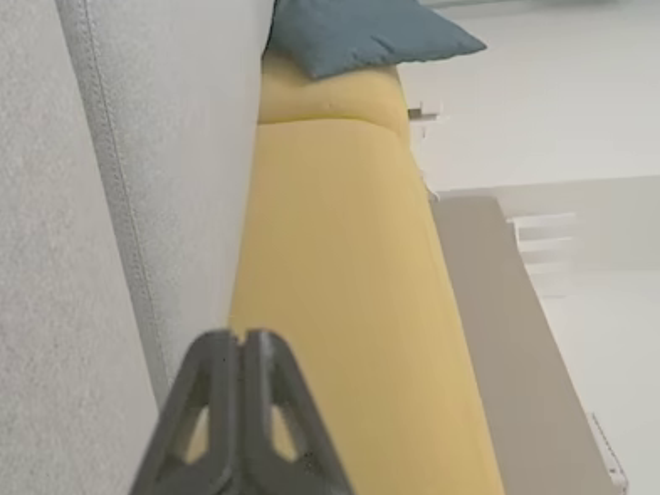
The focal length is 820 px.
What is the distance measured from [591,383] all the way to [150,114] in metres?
1.452

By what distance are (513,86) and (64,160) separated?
97.55 inches

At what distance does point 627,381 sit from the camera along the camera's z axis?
1.870 meters

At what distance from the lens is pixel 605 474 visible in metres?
1.289

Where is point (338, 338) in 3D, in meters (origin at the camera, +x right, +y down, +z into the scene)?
(0.010, 0.120, 1.086)

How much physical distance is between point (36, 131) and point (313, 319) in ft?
2.663

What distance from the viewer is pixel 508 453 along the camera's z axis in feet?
4.392

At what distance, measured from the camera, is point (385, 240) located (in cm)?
131.4

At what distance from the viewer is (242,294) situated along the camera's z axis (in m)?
1.175

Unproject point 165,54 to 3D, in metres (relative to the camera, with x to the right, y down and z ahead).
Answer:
(-0.141, -0.165, 0.700)

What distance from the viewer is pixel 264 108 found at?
1.794m

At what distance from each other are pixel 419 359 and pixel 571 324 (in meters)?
1.097

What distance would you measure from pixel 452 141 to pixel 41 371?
7.024ft

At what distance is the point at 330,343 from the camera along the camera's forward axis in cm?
107.9

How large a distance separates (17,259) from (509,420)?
1.219 meters

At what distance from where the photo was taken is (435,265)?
4.379ft

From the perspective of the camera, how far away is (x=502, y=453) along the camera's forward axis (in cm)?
133.8

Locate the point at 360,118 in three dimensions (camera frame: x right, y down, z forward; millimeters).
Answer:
(61, -275, 1793)
